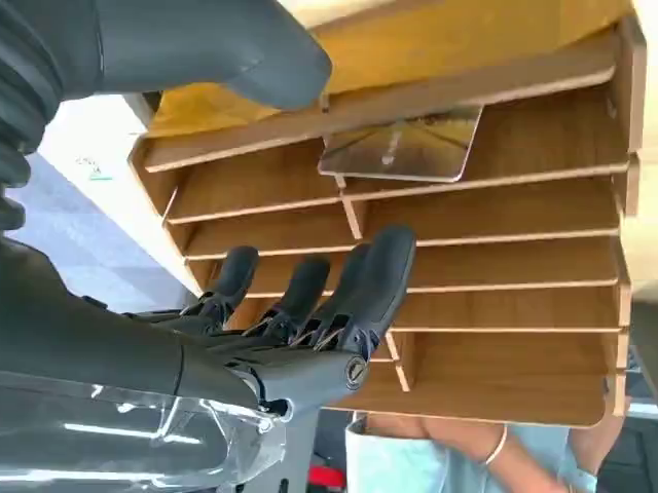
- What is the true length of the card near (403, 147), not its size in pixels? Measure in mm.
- Roughly 57 millimetres at its longest.
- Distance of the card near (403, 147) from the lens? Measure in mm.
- Around 165 millimetres.
